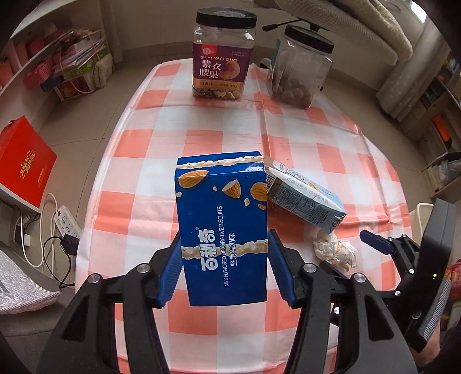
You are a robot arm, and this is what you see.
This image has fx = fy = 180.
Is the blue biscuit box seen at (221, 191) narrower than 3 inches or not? Yep
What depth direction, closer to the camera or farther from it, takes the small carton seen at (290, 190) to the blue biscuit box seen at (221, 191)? closer
